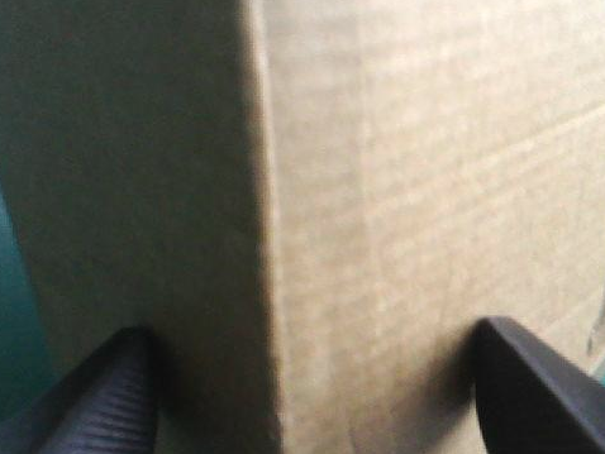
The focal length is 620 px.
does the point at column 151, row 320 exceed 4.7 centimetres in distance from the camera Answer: Yes.
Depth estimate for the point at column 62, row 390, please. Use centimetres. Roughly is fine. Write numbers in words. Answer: Nine centimetres.
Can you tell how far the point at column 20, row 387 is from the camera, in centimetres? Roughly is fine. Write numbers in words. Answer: Thirty-one centimetres.
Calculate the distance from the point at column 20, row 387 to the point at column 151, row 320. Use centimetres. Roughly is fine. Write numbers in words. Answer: Twenty-three centimetres.
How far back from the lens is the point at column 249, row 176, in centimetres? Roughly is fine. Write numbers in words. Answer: Eight centimetres.
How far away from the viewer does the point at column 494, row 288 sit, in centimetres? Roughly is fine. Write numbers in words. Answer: Twelve centimetres.
